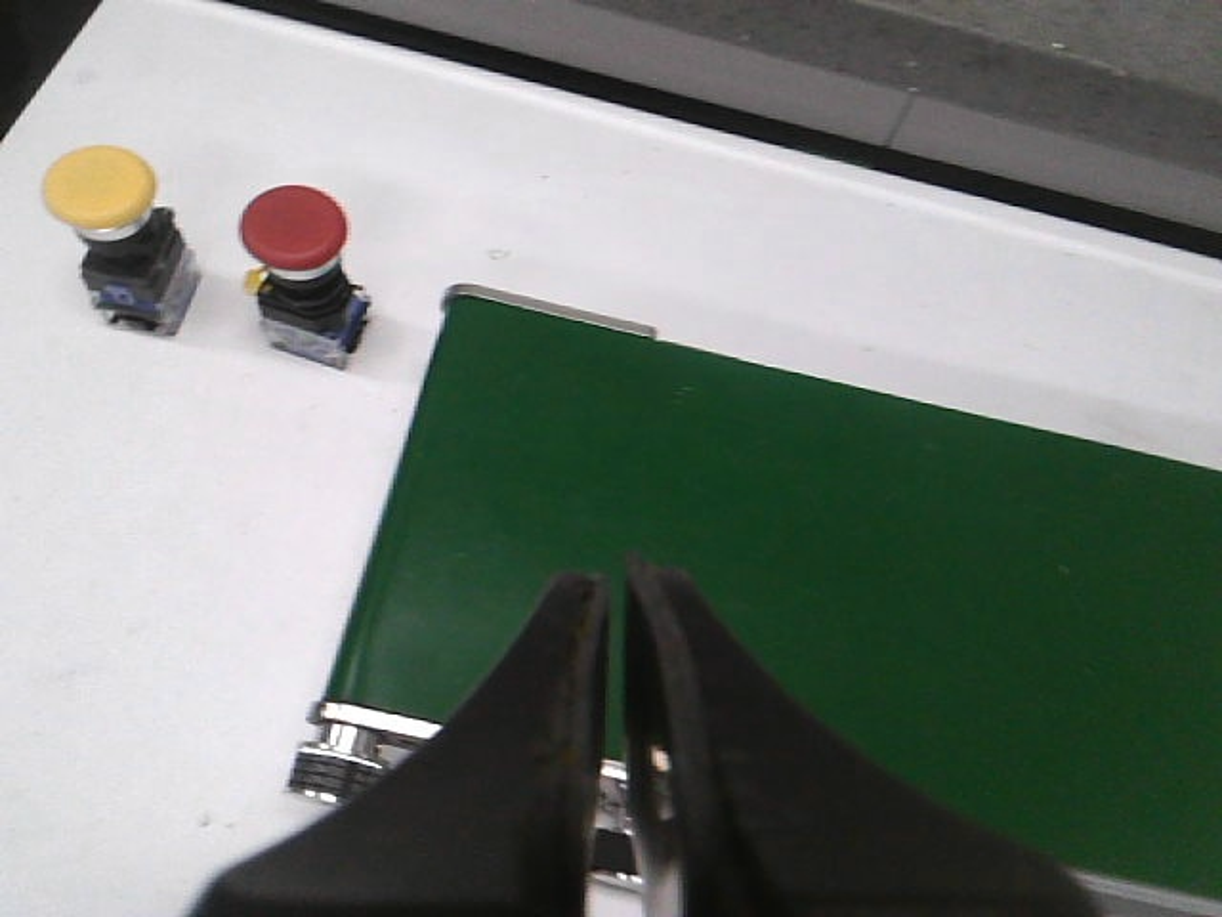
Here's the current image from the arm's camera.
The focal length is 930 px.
> Which direction, as seen by the camera, would carry the yellow mushroom-head push button at pixel (111, 209) toward the red mushroom-head push button at pixel (300, 256) rather than away from it: right or left?
right
> Suppose the red mushroom-head push button at pixel (300, 256) is to be moved into the yellow mushroom-head push button at pixel (111, 209)'s column of the photo. Is the needed shift toward the left?
yes
